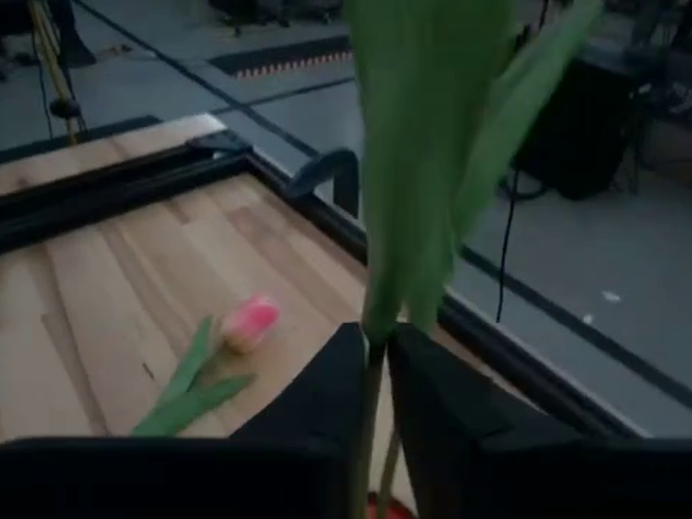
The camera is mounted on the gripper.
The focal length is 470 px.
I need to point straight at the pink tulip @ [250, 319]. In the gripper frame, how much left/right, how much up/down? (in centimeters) 7.3 centimeters to the left / 10.3 centimeters down
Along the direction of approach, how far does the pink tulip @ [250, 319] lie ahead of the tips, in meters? approx. 0.208 meters
